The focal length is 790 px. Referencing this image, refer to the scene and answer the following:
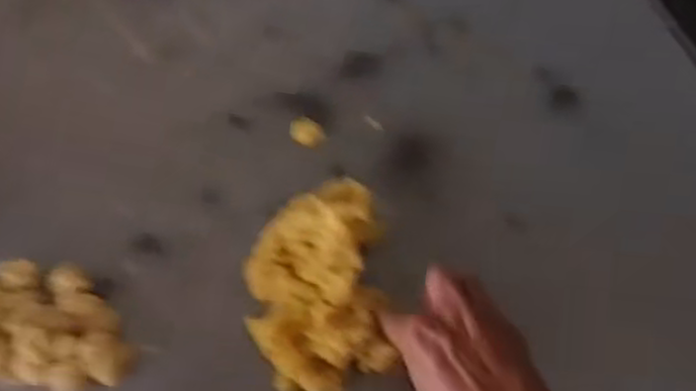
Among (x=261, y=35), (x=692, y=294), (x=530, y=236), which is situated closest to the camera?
(x=692, y=294)

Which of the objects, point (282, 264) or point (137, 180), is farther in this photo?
point (137, 180)

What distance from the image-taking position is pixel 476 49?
0.641 m

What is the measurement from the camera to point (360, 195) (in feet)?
1.843

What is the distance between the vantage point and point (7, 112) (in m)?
0.614

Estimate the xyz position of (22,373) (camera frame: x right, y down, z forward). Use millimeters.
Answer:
(-211, 116, 525)

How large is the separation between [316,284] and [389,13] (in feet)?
0.825

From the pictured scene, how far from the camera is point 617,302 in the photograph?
0.539 m

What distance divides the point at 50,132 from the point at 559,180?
15.33 inches

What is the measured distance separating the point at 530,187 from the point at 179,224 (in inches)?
10.53

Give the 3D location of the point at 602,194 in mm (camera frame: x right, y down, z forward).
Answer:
(186, -1, 569)

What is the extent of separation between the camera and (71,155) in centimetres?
61.0

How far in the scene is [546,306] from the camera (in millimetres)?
572

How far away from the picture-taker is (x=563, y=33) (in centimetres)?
61.8

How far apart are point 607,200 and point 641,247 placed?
4.5 centimetres

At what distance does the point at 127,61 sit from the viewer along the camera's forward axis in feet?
2.099

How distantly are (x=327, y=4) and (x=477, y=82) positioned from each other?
14.3 cm

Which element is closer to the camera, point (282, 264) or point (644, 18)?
point (282, 264)

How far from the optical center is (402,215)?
1.873ft

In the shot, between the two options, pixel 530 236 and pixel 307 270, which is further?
pixel 530 236

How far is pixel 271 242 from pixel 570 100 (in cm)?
25.9

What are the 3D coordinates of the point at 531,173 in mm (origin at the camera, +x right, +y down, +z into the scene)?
(143, -17, 608)

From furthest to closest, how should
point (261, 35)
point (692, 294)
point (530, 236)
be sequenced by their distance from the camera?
point (261, 35), point (530, 236), point (692, 294)
